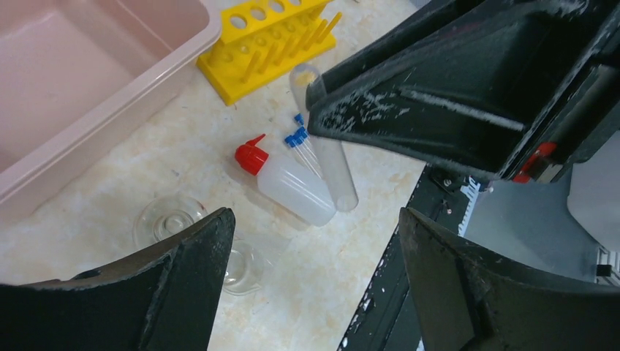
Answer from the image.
measured distance the surface at 74,240 to the surface at 189,90: 22.6 cm
relative depth the surface at 123,165 wrt the surface at 162,288: 29.2 cm
Euclidean distance the surface at 311,331 to the surface at 162,288: 38.4 cm
the surface at 408,321 distance from viewpoint: 47.5 cm
which farther the surface at 189,90 vs the surface at 368,110: the surface at 189,90
distance the surface at 123,165 to the surface at 368,110: 35.5 cm
camera-to-surface at 74,240 distance: 33.4 cm
